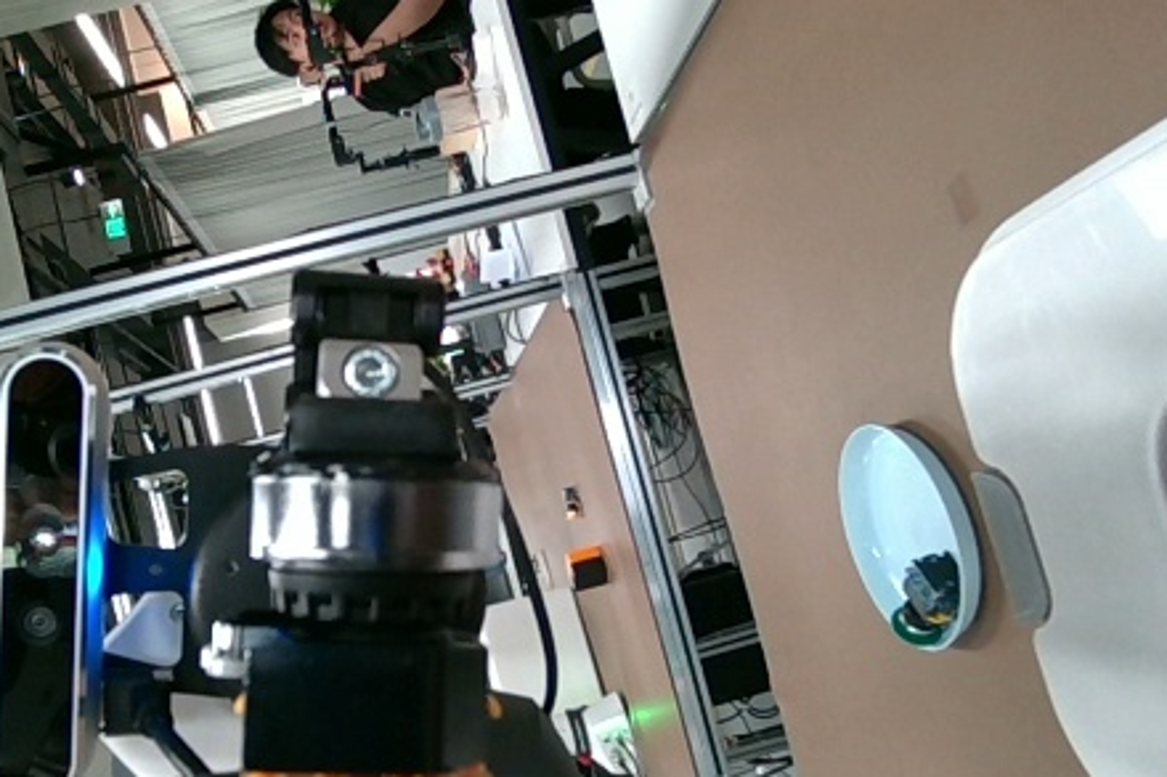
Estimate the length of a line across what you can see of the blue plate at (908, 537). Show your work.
Physical size ≈ 17.9 cm
Edge pixels: (878, 426), (947, 649)
Apparent size = √((947 − 878)² + (649 − 426)²) = 233 px
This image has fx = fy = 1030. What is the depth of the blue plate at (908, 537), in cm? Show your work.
Depth = focal length × physical size / apparent size = 1030 × 17.9 / 233 = 79.1 cm
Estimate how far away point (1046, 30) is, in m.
0.541
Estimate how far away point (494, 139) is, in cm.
251.4
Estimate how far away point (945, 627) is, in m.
0.780
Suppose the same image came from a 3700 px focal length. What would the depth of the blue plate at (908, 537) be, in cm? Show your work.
Depth = focal length × physical size / apparent size = 3700 × 17.9 / 233 = 284.2 cm
